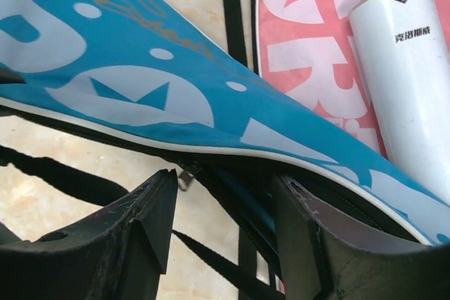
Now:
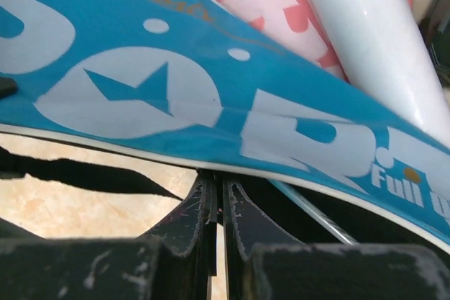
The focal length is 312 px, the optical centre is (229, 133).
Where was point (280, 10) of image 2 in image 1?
[329, 65]
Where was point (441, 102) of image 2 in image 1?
out of view
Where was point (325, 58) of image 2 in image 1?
[364, 119]
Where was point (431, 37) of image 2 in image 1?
out of view
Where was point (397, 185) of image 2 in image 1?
hidden
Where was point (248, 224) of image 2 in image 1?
on the gripper
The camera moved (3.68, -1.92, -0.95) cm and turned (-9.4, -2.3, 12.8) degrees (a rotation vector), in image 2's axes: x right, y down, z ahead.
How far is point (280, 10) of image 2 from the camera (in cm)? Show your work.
Same point in image 1: (329, 65)
Lens distortion: small
Without the rotation = (329, 65) rotated by (9.4, 2.3, -12.8) degrees = (324, -16)
Shift in x = 324 - 280 = 44 px
Pixels from centre = 324 - 229 = 95 px
Depth = (focal length · move right - pixels from centre · move ahead) / shift = (312 · 3.68 - 95 · (-0.95)) / 44 = (1148.16 - (-90.25)) / 44 = 1238.41 / 44 = 28.1 cm
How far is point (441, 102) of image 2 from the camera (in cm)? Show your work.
Same point in image 1: out of view, so can't triangulate
Estimated depth ≈ 24.1 cm
